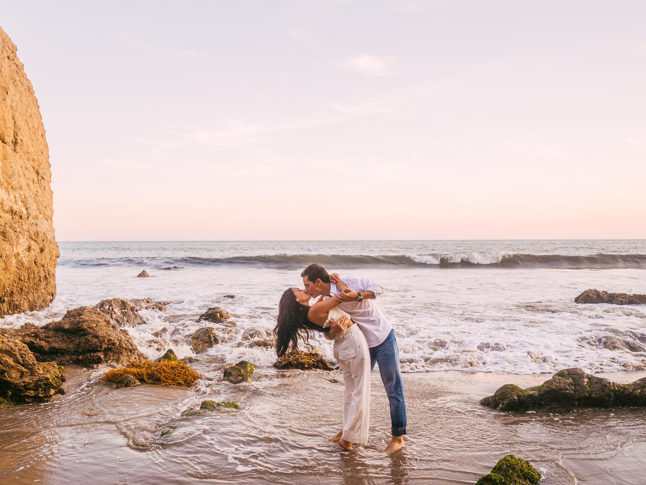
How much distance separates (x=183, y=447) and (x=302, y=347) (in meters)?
4.11

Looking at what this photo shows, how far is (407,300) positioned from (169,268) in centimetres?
1857

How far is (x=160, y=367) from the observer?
19.4 ft

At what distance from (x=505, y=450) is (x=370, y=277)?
1859 cm

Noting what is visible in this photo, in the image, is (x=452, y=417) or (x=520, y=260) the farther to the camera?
(x=520, y=260)

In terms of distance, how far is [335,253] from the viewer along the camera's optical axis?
50.2m

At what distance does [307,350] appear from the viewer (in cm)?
739

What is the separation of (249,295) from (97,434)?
10705 mm

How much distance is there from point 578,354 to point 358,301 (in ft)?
19.3

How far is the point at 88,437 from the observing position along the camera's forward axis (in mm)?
3868

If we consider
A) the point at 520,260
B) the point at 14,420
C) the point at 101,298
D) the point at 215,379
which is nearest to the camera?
the point at 14,420

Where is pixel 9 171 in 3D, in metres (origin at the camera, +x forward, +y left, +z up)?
(8.27, 6.63, 1.49)

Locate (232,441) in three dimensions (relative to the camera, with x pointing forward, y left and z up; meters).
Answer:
(3.93, 0.88, -1.92)

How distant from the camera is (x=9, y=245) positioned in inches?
311

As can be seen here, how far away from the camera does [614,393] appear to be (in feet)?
16.9

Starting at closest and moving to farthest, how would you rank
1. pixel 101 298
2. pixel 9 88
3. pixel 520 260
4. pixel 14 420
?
pixel 14 420
pixel 9 88
pixel 101 298
pixel 520 260

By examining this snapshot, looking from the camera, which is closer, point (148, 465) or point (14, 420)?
point (148, 465)

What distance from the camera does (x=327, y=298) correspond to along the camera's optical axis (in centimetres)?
385

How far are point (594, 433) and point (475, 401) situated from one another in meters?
1.31

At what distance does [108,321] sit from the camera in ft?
23.0

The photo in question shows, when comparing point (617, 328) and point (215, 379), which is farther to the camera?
point (617, 328)

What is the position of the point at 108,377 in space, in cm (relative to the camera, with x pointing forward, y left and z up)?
(568, 306, -193)

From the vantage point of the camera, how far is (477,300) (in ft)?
43.9
